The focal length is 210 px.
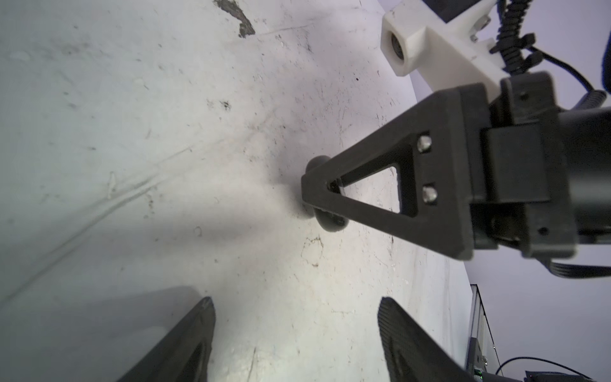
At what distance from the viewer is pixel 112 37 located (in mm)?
96

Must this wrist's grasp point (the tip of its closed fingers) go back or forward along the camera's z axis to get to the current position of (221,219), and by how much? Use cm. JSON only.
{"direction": "forward", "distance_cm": 1.9}

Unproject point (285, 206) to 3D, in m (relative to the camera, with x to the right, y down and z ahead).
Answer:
(-0.010, 0.012, 0.148)

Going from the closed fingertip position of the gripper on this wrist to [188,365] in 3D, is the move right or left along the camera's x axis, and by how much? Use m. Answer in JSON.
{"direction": "left", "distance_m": 0.038}

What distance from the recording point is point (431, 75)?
13.9cm

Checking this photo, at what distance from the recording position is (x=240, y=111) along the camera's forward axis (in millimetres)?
139

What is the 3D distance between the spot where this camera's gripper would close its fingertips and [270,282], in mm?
36

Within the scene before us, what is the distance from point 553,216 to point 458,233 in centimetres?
2.9

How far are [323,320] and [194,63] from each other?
172 mm

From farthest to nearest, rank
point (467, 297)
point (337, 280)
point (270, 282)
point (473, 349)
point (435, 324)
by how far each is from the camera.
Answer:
1. point (467, 297)
2. point (473, 349)
3. point (435, 324)
4. point (337, 280)
5. point (270, 282)

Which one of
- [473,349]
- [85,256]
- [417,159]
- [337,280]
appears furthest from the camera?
[473,349]

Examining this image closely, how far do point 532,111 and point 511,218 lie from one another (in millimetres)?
38

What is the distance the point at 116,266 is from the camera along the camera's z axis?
0.080 metres

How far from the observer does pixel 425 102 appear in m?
0.093

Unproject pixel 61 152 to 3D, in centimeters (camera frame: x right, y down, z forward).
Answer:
(-8.5, -1.2, 7.6)

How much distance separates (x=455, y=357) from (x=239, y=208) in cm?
42.2

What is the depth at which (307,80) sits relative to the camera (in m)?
0.205

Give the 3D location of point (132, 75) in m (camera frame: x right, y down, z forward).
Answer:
(-0.077, -0.048, 0.098)

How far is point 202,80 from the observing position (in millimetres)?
124

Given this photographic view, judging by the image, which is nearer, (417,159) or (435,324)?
(417,159)

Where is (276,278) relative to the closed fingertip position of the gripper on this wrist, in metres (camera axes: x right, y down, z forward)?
(-0.013, 0.000, 0.035)

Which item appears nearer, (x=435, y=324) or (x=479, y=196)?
(x=479, y=196)

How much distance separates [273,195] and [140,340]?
0.293ft

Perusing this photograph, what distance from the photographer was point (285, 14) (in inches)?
8.04

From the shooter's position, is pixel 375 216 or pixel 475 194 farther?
pixel 375 216

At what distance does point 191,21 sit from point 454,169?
15.8cm

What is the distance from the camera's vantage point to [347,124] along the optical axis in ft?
0.803
